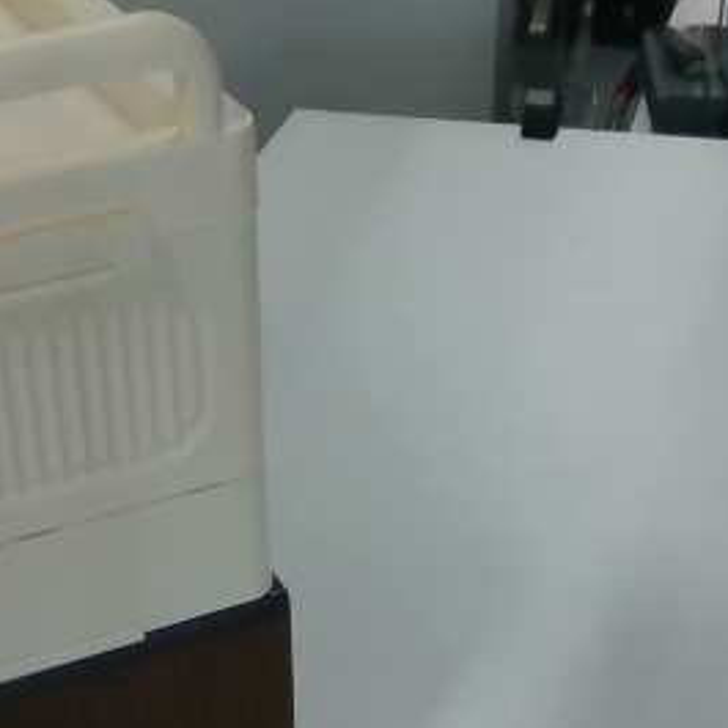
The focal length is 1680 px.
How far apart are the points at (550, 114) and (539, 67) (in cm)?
4.2
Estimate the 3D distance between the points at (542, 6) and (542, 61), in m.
0.033
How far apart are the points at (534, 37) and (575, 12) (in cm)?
4.6
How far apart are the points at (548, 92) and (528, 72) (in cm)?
2.7
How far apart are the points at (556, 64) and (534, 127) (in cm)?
6.5
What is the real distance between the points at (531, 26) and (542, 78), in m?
0.051
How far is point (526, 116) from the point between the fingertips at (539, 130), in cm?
1.6
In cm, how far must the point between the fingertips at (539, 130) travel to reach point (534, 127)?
1.6
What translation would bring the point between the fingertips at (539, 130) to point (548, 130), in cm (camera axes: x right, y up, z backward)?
0.2, -0.4, 1.6
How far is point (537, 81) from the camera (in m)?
0.998
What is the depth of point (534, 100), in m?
1.021
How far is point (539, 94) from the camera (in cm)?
102.2
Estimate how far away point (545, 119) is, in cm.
102.6
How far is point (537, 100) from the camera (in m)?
1.020
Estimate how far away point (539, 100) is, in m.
1.021
